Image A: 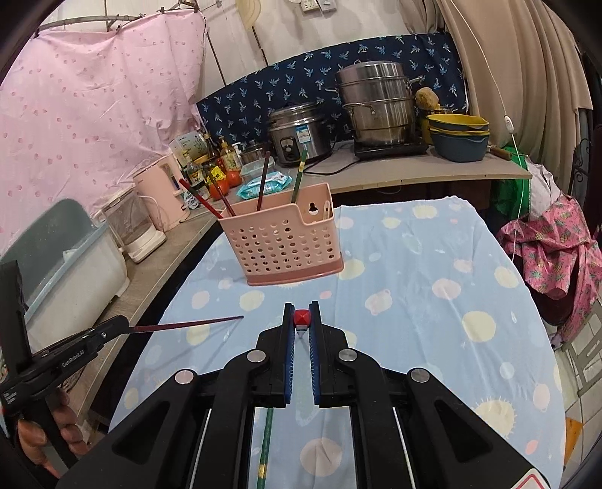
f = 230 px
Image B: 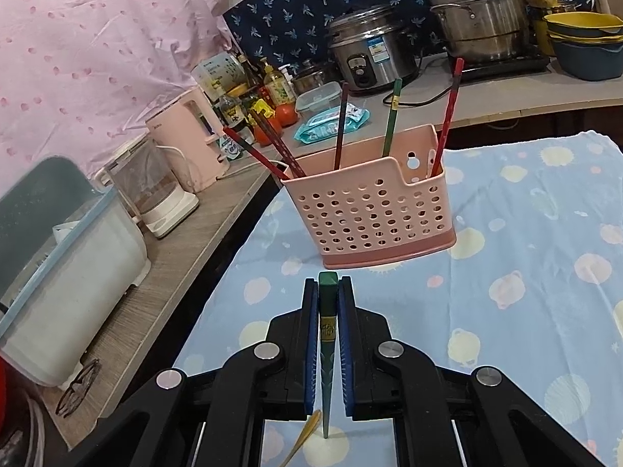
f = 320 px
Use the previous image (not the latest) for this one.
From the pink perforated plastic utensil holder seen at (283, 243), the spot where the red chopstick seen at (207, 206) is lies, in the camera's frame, 11.8 cm to the left, 5.9 cm up and 3.2 cm back.
